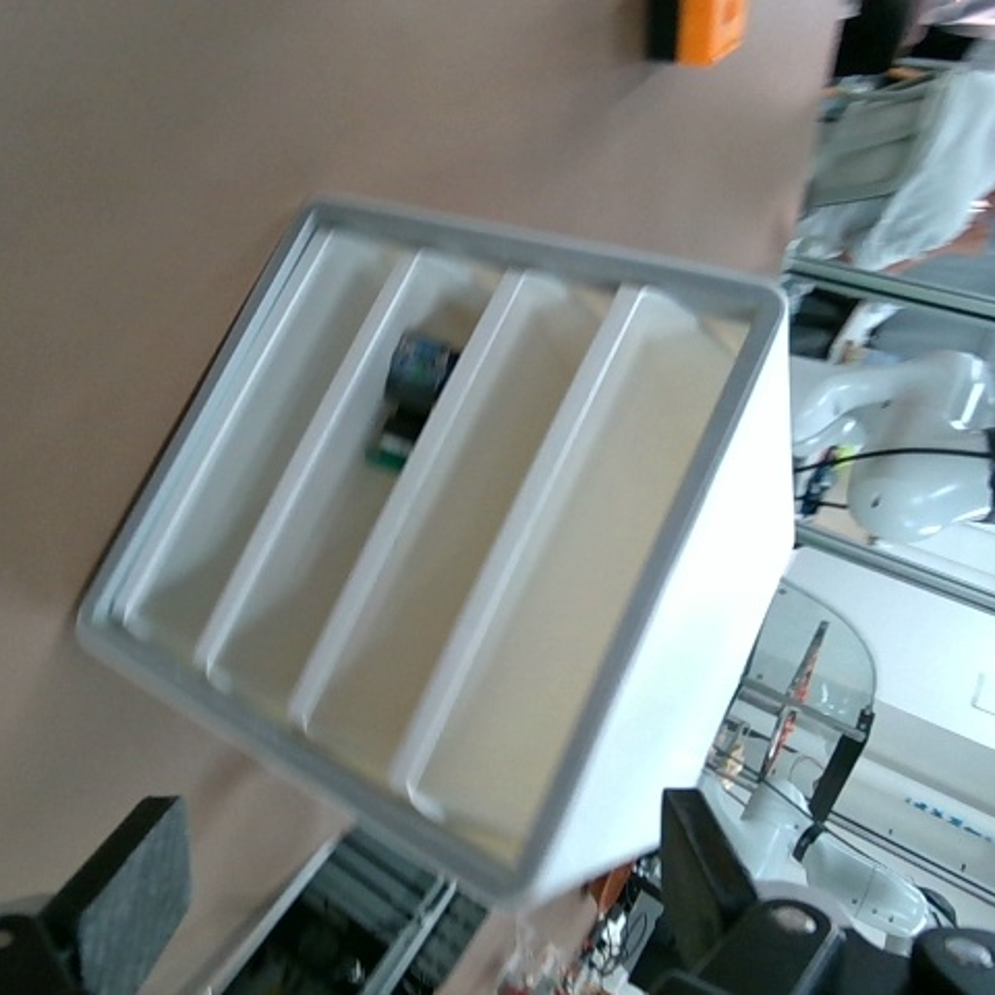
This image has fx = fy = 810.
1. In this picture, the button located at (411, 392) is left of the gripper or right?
For the button located at (411, 392), it's left.
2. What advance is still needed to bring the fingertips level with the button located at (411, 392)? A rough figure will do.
Estimated 30 cm.
